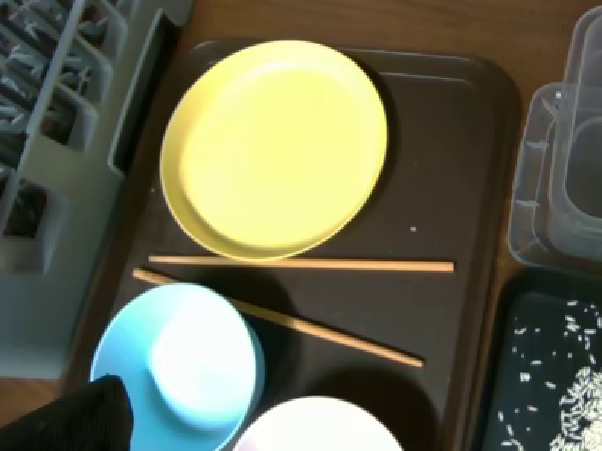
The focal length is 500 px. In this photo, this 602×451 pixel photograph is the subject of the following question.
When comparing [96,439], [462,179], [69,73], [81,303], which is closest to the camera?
[96,439]

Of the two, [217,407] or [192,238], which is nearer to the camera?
[217,407]

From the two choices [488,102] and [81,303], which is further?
[81,303]

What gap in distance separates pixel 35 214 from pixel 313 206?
7.73 inches

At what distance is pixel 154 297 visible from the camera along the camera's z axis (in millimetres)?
362

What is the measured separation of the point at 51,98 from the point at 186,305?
6.81 inches

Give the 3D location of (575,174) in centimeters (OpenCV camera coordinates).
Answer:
(19.4, -3.7, 32.9)

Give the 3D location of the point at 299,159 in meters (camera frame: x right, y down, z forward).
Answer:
(0.000, -0.053, 0.403)

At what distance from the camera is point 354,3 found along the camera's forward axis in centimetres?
43.4

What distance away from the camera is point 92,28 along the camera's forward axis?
1.318 feet

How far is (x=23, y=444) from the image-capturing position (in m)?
0.073

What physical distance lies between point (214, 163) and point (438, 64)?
20.0 cm

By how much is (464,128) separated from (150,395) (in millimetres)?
308

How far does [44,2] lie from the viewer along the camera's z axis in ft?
1.696

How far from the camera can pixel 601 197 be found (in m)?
0.318

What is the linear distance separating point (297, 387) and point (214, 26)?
33.2 centimetres

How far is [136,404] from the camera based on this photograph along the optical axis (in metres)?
0.368

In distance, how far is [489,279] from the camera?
12.99 inches

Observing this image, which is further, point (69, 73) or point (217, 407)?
point (69, 73)

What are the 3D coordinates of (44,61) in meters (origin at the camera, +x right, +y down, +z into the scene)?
(-0.233, -0.150, 0.493)

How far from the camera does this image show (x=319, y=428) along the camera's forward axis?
0.320 meters

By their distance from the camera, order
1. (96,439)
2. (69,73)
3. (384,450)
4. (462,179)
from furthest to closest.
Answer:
(69,73) → (462,179) → (384,450) → (96,439)

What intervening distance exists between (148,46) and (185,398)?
0.951ft
